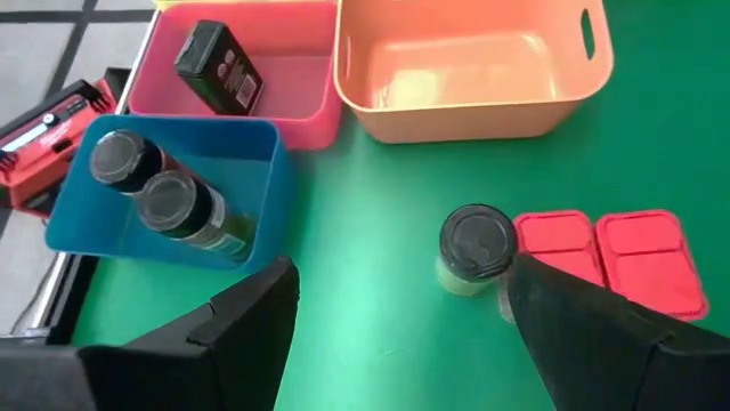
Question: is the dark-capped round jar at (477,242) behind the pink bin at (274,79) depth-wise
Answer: no

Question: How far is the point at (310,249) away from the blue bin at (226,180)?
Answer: Roughly 11.7 cm.

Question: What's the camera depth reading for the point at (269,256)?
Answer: I'd estimate 31.0 cm.

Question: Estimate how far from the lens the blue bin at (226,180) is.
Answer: Roughly 37.4 cm from the viewpoint.

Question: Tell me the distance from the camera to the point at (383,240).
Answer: Somewhere near 33.5 cm.

